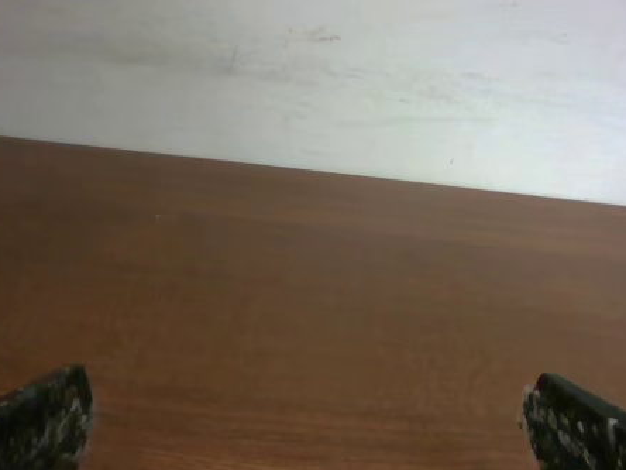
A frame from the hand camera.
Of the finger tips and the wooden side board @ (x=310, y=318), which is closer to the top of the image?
The wooden side board @ (x=310, y=318) is closer to the top edge than the finger tips.

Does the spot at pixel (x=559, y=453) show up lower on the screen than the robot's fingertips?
Yes.

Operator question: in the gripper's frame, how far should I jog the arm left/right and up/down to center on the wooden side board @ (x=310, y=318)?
Go 0.7 centimeters left and 15.1 centimeters down.

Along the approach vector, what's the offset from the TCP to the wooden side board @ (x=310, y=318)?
22.9 centimeters along the approach axis.

